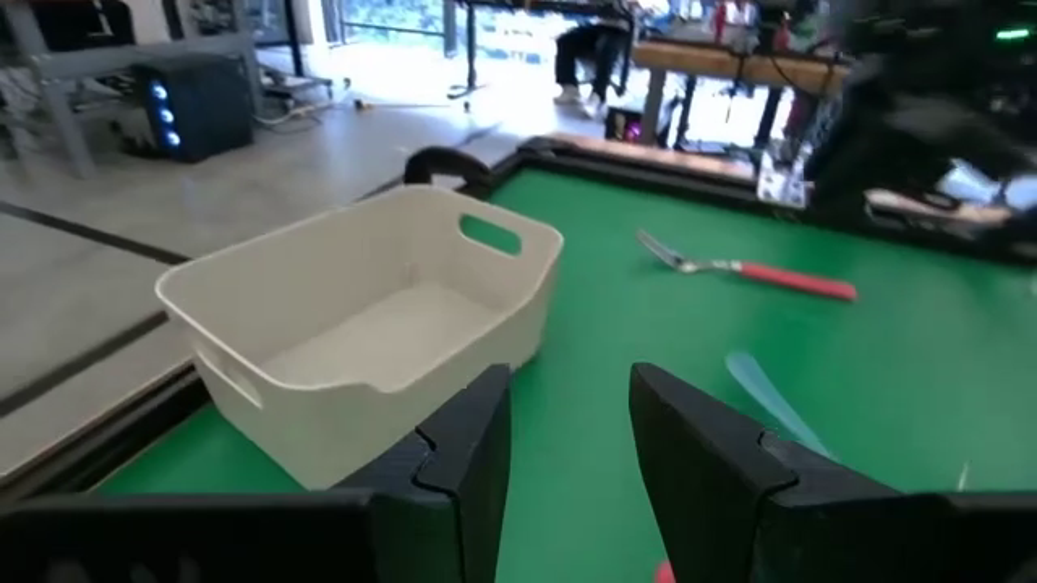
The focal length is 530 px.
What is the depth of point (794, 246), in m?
0.521
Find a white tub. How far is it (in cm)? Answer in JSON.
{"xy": [373, 324], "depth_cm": 37.3}
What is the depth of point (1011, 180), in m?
0.278
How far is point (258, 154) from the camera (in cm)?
305.0
